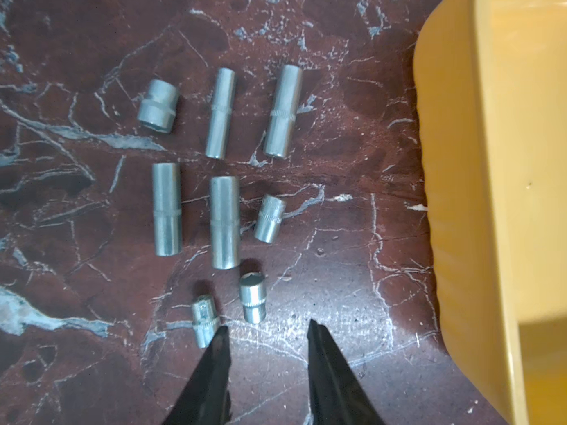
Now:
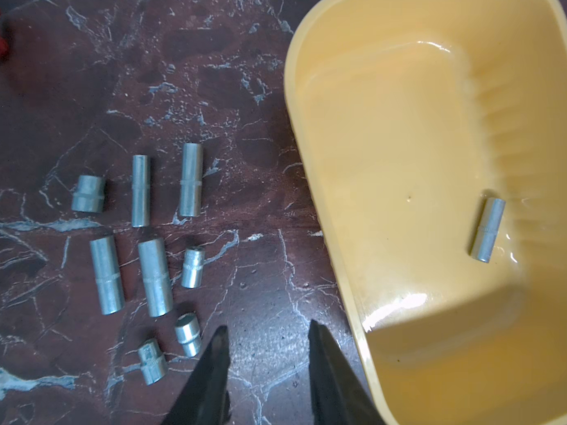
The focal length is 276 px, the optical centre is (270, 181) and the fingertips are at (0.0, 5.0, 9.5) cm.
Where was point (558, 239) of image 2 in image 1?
out of view
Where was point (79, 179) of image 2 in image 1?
[150, 84]
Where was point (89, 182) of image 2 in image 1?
[164, 89]
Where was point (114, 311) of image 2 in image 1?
[169, 255]
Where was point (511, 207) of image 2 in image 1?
out of view
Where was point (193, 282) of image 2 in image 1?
[270, 236]
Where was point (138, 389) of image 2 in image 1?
[182, 350]
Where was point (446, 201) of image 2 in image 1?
out of view
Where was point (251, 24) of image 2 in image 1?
out of view
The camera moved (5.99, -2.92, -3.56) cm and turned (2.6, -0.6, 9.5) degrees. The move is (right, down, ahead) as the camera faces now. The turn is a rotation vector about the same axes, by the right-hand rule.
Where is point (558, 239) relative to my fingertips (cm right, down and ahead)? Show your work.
Same point in image 1: out of view, so can't triangulate
Depth ~ 18.1 cm
Right of the camera ~ 18.9 cm
Down from the camera ~ 3.6 cm
From the fingertips = (right, down, depth) - fingertips = (18.9, 3.6, 18.1) - (0.0, 5.0, 9.5) = (18.9, -1.4, 8.6) cm
If I closed now, would that point be between the fingertips? no
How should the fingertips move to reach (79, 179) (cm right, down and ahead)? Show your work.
Same point in image 1: (150, 84)
Lens distortion: small
With the camera's turn undone = (150, 84) rotated by (-2.6, 0.6, -9.5) degrees = (142, 119)
Shift in x = 142 - 79 = 63 px
Pixels from centre = 142 - 270 = -128 px
Depth = (focal length * move right - pixels from centre * move ahead) / shift = (276 * 5.99 - (-128) * (-3.56)) / 63 = (1653.24 - 455.68) / 63 = 1197.56 / 63 = 19.0 cm
Right of the camera = (x - centre x) * depth / focal length = (79 - 270) * 19.0 / 276 = -13.1 cm
Down from the camera = (y - centre y) * depth / focal length = (179 - 181) * 19.0 / 276 = -0.1 cm
From the fingertips = (right, down, depth) - fingertips = (-13.1, -0.1, 19.0) - (0.0, 5.0, 9.5) = (-13.1, -5.1, 9.5) cm
If I closed now, would that point be between the fingertips? no
